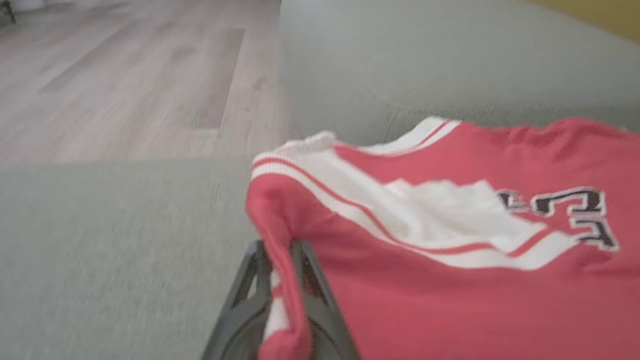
Out of the spot at (184, 320) and the spot at (227, 175), which is closer in? Answer: spot at (184, 320)
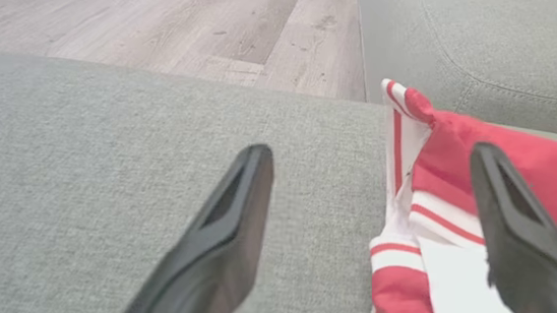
Out of the spot at (290, 288) and the grey sofa seat near (531, 27), which is closer in? Answer: spot at (290, 288)
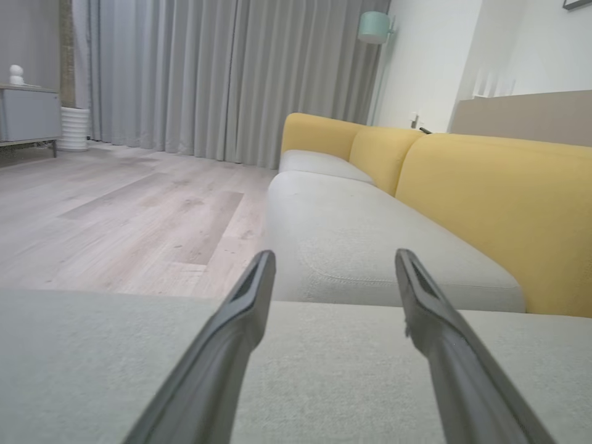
Out of the low cabinet near (0, 111) and the spot at (482, 287), which is closer in? Answer: spot at (482, 287)
